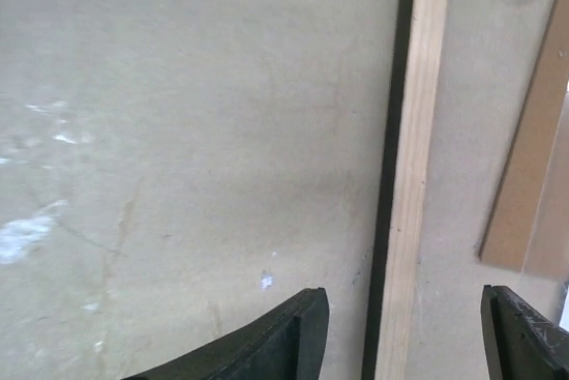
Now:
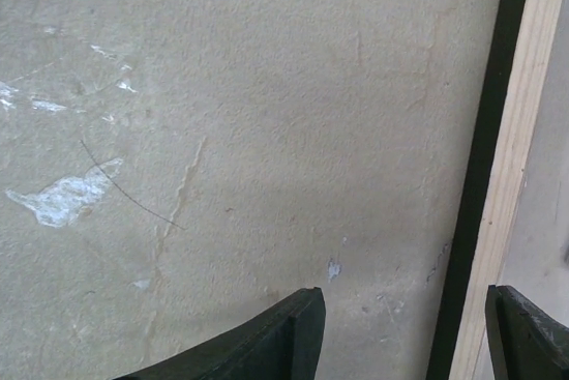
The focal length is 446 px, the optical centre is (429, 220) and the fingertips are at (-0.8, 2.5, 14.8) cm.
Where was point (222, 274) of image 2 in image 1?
[165, 293]
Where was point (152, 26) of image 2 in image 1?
[82, 85]
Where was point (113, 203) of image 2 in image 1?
[59, 239]
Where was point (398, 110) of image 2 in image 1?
[312, 138]
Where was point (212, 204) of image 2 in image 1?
[150, 232]
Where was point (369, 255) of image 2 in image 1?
[298, 265]
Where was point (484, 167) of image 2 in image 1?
[390, 182]
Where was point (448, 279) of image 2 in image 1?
[372, 281]
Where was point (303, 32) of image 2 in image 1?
[220, 79]
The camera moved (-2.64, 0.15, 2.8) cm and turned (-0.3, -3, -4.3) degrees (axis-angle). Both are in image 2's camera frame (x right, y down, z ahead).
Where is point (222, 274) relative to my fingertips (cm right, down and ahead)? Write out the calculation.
In image 1: (165, 293)
Lens distortion: small
Corrected for the turn = (165, 293) rotated by (0.3, 3, 4.3) degrees = (191, 270)
Disparity in x = 191 - 222 = -31 px
Pixels from centre = 191 - 429 = -238 px
Depth = (focal length * move right - pixels from centre * move ahead) / disparity = (446 * (-2.64) - (-238) * 2.8) / (-31) = (-1177.44 - (-666.4)) / (-31) = -511.04 / (-31) = 16.5 cm
Right of the camera = (x - centre x) * depth / focal length = (222 - 429) * 16.5 / 446 = -7.7 cm
Down from the camera = (y - centre y) * depth / focal length = (274 - 220) * 16.5 / 446 = 2.0 cm
Offset = (right, down, depth) - fingertips = (-7.7, 2.0, 16.5) - (-0.8, 2.5, 14.8) = (-6.9, -0.5, 1.7) cm
Would closing now pinch that exact spot? no
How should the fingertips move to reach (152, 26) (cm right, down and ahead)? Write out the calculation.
In image 1: (82, 85)
Lens distortion: small
Corrected for the turn = (82, 85) rotated by (0.3, 3, 4.3) degrees = (128, 64)
Disparity in y = 64 - 26 = 38 px
Pixels from centre = 64 - 220 = -156 px
Depth = (focal length * move down - pixels from centre * move ahead) / disparity = (446 * 0.15 - (-156) * 2.8) / 38 = (66.9 - (-436.8)) / 38 = 503.7 / 38 = 13.3 cm
Right of the camera ~ -8.4 cm
Down from the camera ~ -5.9 cm
Offset = (right, down, depth) - fingertips = (-8.4, -5.9, 13.3) - (-0.8, 2.5, 14.8) = (-7.6, -8.4, -1.5) cm
Would closing now pinch that exact spot? no
